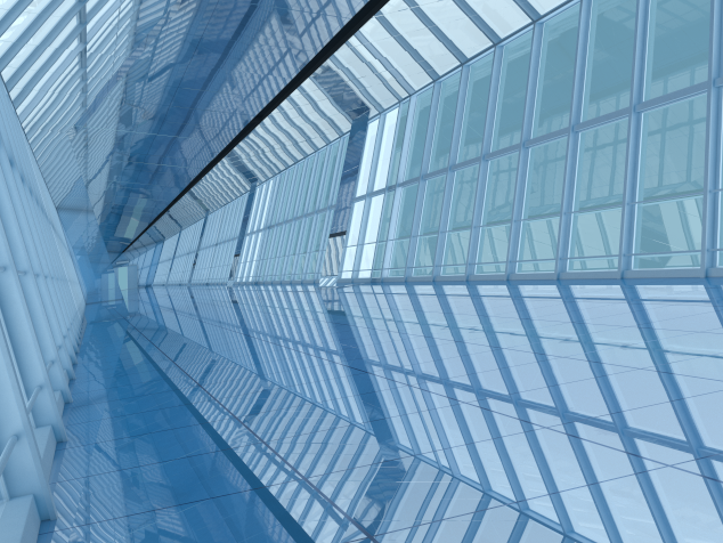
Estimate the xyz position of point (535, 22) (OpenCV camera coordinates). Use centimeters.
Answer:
(322, -441, 1769)

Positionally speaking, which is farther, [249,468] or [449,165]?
[449,165]

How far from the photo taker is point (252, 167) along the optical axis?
3450 cm

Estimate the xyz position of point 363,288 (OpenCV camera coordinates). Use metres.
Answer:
(0.05, 0.31, 22.87)

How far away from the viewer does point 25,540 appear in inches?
140

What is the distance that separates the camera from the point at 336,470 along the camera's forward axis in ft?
13.9

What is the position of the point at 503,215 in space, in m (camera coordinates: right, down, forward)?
(5.19, -1.93, 36.93)

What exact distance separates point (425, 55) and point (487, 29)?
1.55 m

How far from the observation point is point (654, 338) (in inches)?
268

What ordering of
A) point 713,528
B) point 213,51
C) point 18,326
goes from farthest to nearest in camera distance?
point 213,51, point 18,326, point 713,528

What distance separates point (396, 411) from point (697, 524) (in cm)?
266

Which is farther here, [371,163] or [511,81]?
[511,81]

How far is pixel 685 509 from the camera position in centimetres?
301

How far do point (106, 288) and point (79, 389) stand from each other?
51.3 ft

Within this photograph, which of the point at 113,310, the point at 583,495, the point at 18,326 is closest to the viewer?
the point at 583,495

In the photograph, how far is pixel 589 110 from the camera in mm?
38504

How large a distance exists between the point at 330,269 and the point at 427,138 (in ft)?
15.7

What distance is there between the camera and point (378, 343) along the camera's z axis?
30.2ft

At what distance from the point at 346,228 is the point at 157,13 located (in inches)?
534

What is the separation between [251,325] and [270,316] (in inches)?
66.5

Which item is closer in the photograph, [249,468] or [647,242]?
[249,468]

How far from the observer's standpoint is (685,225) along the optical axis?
3931 cm

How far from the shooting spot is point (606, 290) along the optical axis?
11812mm
